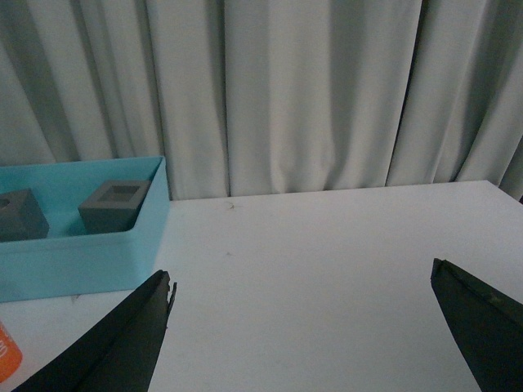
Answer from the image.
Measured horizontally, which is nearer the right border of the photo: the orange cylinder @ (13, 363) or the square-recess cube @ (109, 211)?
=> The square-recess cube.
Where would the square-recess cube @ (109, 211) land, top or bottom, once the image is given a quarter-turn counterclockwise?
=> Bottom.
